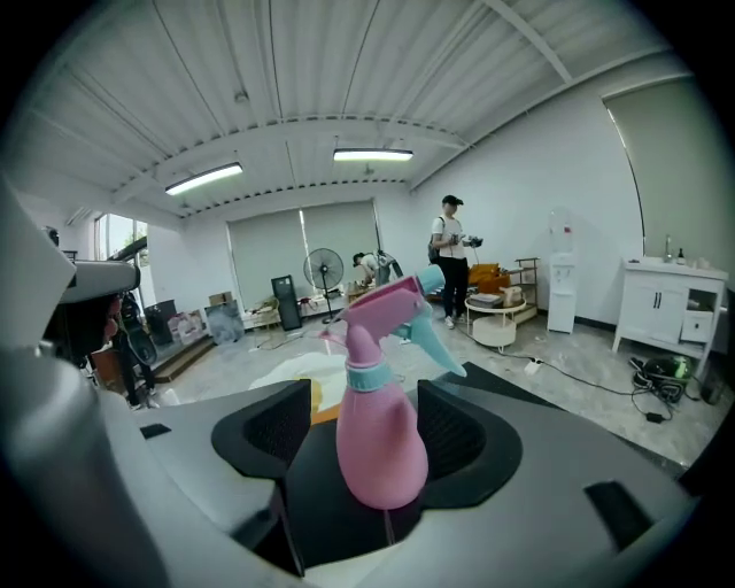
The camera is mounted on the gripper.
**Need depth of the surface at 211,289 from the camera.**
3119 mm

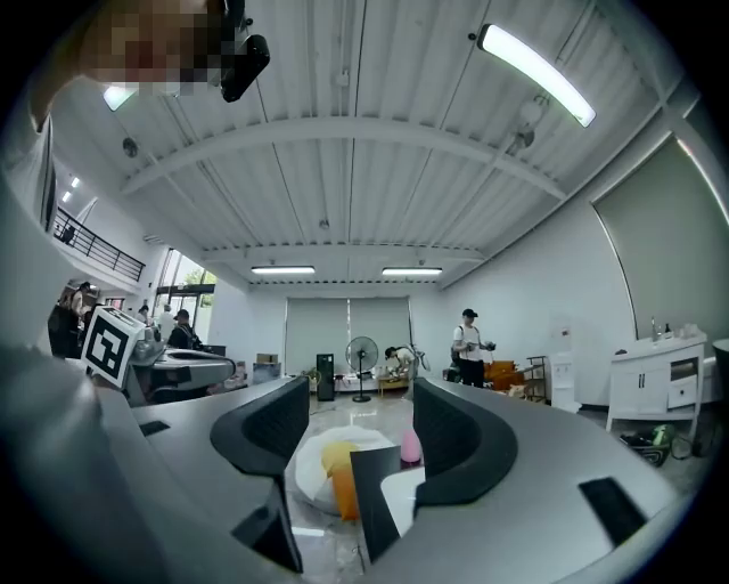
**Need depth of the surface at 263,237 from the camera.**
2500 mm

